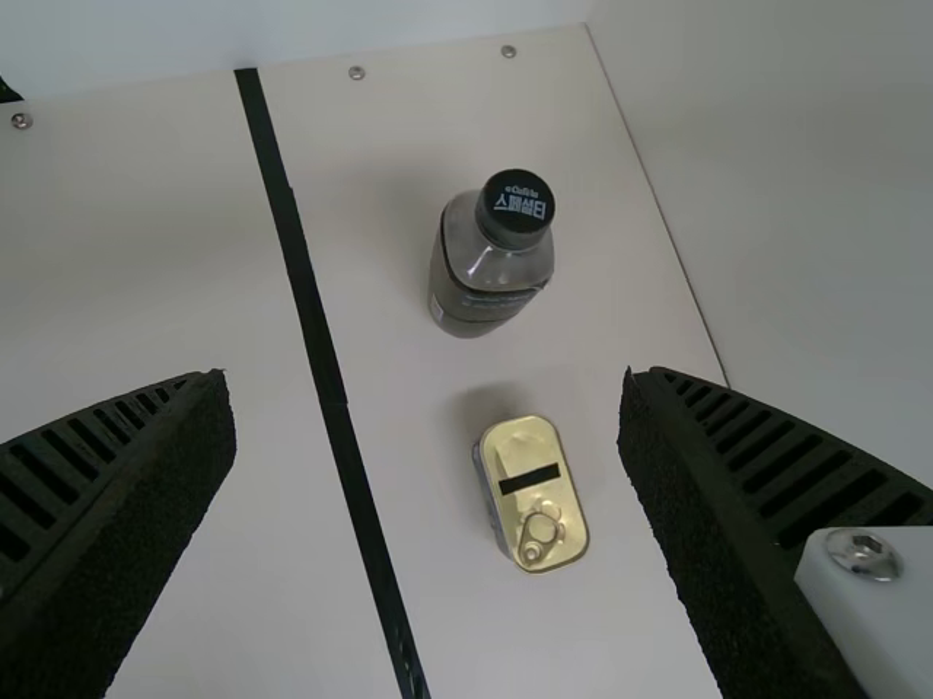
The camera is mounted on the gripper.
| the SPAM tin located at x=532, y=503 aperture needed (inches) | 2 |
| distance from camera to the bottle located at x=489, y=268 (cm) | 32 |
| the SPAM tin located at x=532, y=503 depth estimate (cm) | 38 |
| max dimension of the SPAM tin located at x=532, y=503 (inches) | 4 |
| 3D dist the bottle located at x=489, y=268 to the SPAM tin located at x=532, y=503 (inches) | 6 |
